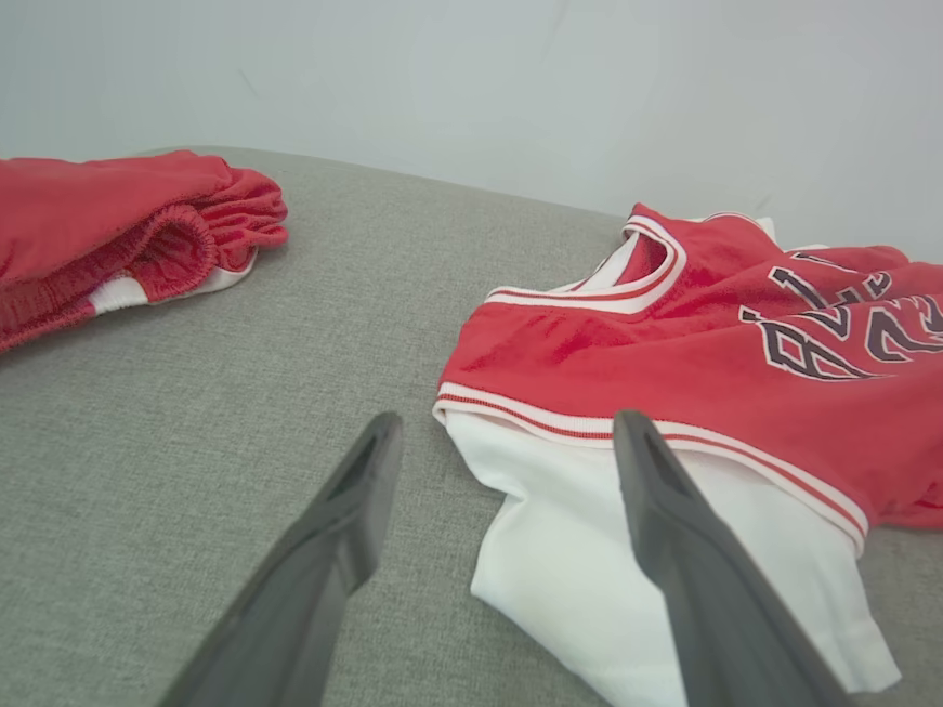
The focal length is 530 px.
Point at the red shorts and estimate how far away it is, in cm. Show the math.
Position in the image: (37, 250)
Endpoints: (12, 159), (69, 326)
Size in pixels = sqrt((69 - 12)^2 + (326 - 159)^2) = 176 px
Actual size: about 6.6 cm
Distance = focal length * actual size / size in pixels = 530 * 6.6 / 176 = 19.9 cm
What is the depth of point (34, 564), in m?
0.16
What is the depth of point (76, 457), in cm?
18.1
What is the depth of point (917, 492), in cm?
20.4
